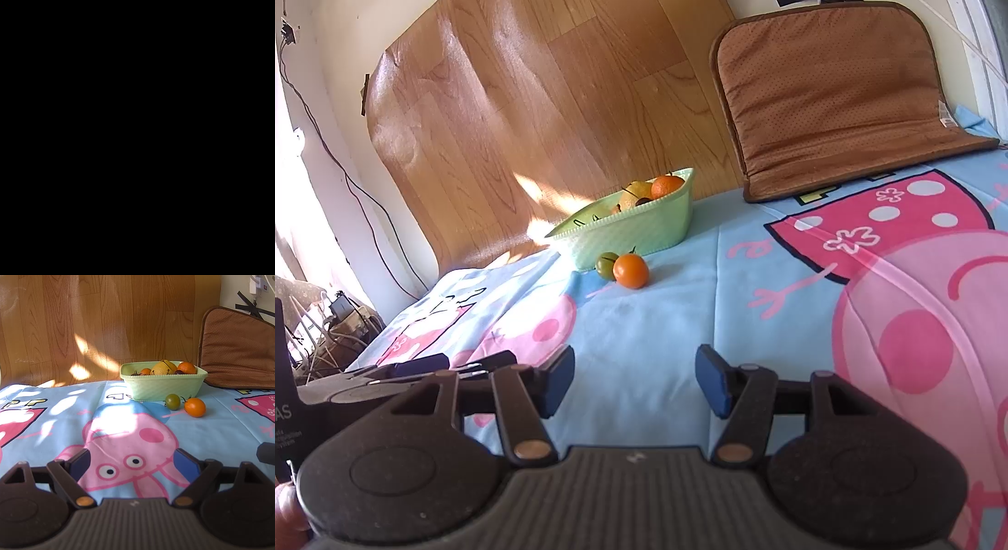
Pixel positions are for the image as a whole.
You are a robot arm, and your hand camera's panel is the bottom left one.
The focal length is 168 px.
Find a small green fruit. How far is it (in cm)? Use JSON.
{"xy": [172, 402], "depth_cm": 27.4}
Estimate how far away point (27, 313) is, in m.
0.382
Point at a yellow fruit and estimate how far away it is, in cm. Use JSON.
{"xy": [163, 368], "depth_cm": 36.1}
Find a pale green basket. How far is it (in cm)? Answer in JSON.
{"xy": [161, 388], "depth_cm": 30.5}
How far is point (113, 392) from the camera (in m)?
0.370
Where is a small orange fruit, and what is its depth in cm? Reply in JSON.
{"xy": [195, 407], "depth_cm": 25.0}
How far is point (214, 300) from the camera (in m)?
0.383
